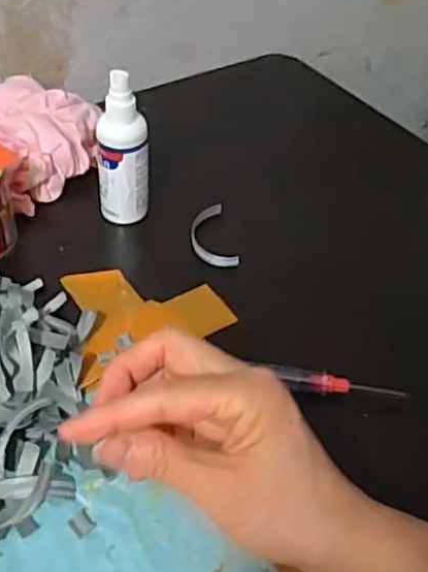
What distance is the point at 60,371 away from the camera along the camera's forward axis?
1.374 ft

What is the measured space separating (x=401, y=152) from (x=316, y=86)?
13.3 centimetres

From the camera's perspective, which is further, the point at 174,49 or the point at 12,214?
the point at 174,49

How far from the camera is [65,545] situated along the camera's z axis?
36.7 cm

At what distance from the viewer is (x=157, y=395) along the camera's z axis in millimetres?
287

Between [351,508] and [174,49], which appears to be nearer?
[351,508]

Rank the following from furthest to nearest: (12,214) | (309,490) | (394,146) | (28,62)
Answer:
(394,146)
(28,62)
(12,214)
(309,490)

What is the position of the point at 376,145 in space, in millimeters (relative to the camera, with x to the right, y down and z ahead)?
(168, -146, 675)

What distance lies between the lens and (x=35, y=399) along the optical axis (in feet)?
1.335

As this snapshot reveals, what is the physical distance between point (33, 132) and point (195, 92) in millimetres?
209

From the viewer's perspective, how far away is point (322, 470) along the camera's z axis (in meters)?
0.290

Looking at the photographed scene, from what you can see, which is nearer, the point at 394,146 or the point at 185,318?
the point at 185,318

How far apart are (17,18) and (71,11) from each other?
0.174ft

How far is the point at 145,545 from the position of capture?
0.373 m

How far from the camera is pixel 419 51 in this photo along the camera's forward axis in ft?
3.139

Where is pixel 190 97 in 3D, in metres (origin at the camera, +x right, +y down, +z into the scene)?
(-0.025, -0.198, 0.682)

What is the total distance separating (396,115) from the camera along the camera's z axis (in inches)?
39.39

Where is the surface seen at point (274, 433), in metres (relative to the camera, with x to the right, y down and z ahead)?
(0.026, 0.063, 0.288)

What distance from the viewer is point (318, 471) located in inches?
11.36

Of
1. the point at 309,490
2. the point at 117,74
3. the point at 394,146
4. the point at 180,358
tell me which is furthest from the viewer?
the point at 394,146

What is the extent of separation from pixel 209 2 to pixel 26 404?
0.481 metres

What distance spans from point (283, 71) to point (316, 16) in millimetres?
123

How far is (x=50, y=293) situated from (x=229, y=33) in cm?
40.1
